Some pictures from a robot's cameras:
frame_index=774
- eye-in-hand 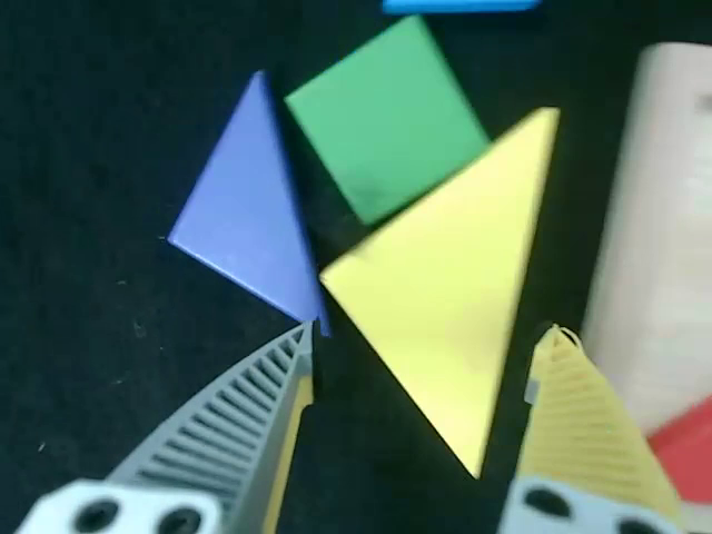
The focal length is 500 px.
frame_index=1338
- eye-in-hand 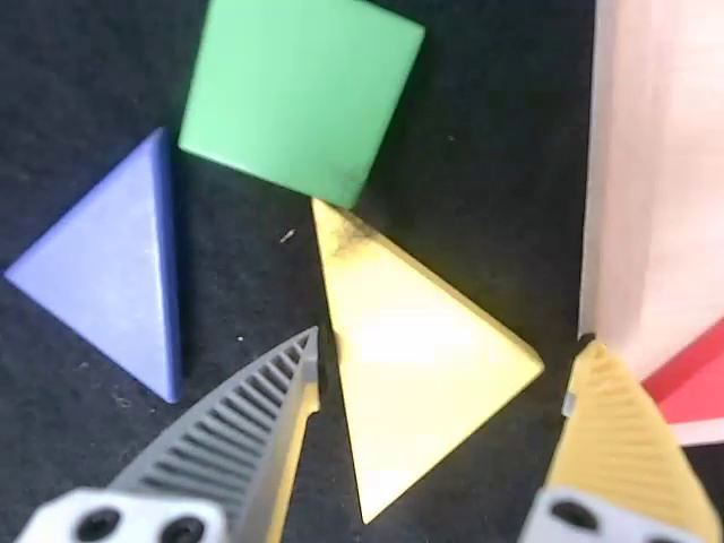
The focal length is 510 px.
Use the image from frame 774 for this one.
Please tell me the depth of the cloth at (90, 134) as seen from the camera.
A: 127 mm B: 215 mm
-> A: 127 mm
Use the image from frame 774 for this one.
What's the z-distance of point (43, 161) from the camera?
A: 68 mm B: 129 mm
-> B: 129 mm
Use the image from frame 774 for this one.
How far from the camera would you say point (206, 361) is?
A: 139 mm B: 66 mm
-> A: 139 mm
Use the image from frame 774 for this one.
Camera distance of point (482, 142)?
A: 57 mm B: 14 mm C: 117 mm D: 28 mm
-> C: 117 mm
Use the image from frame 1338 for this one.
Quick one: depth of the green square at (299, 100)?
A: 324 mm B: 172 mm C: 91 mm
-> C: 91 mm
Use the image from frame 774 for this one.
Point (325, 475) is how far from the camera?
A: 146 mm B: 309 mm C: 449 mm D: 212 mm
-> A: 146 mm
